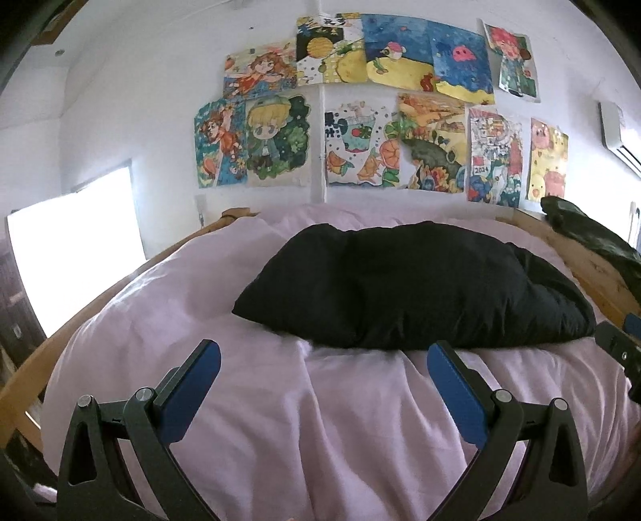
Is the distance from the camera to point (350, 455) smaller than the distance from the camera to point (274, 358)? Reply YES or NO. -> YES
Estimate the real-world distance between point (168, 411) and point (266, 198). Round it. -> They're about 90 cm apart.
what is distance of point (421, 314) to the camera
Round it. -> The camera is 22 cm from point (421, 314).
From where this photo was taken, how far away is point (414, 106)? Round it. -> 67 cm or so.
